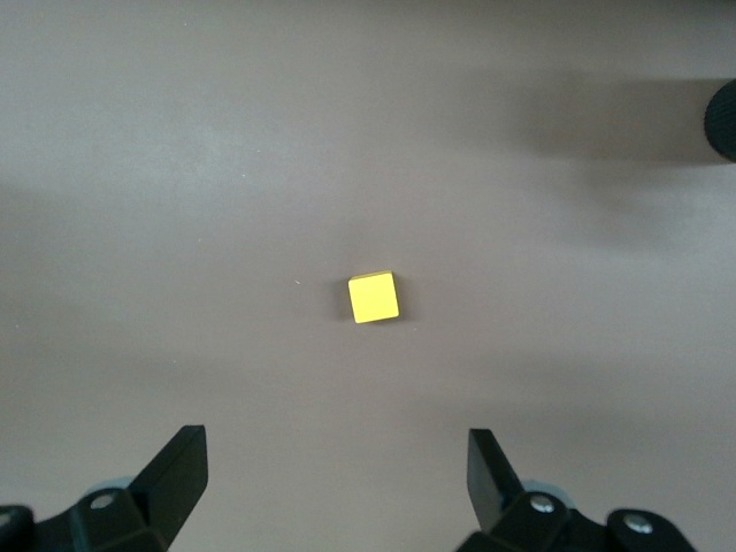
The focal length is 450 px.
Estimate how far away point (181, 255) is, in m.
0.549
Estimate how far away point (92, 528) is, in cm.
9.7
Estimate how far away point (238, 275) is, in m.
0.549
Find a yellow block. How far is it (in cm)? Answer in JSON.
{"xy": [374, 301], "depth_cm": 49.7}
